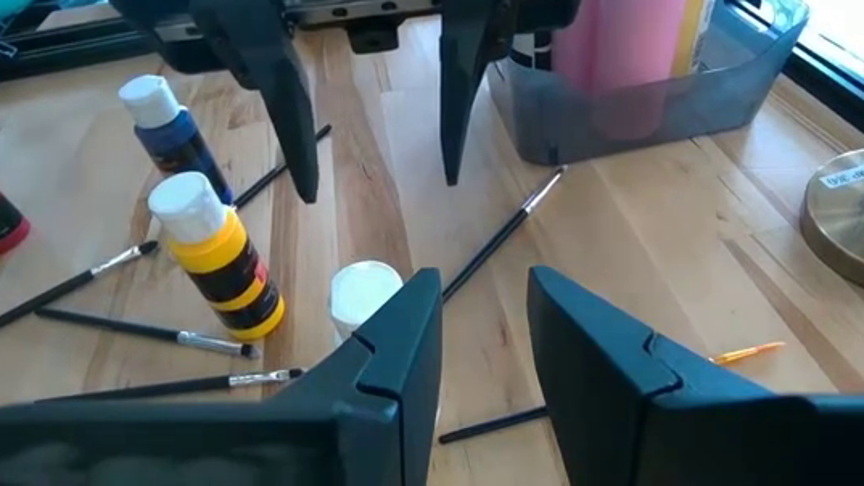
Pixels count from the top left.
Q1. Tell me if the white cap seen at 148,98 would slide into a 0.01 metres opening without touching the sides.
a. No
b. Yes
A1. a

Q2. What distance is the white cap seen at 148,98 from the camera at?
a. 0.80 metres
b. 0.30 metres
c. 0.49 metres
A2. b

